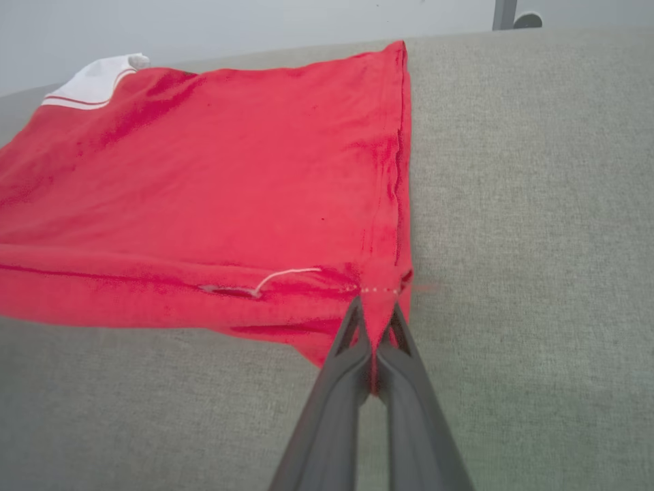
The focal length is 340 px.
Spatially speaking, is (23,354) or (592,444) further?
(23,354)

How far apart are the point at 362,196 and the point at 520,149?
0.118 m

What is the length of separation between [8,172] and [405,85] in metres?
0.361

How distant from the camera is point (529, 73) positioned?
0.861 feet

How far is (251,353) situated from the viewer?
20.7 centimetres

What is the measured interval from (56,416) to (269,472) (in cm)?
15.2

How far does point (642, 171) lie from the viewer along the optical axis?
0.192 metres

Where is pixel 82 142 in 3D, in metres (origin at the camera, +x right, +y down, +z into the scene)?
(-0.220, -0.093, 0.327)

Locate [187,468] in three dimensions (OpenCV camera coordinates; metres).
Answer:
(-0.076, 0.122, 0.193)

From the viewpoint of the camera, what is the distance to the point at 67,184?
0.310 m

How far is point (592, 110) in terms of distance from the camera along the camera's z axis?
22.6cm

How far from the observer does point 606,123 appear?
0.712ft

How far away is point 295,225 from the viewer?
0.731ft

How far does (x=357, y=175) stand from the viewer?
233 millimetres

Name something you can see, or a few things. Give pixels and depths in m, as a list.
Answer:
- garment [207,171]: 0.276 m
- table [615,239]: 0.176 m

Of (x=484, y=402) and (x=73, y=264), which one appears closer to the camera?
(x=484, y=402)

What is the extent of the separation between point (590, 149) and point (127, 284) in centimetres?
31.9

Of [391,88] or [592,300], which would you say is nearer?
[592,300]
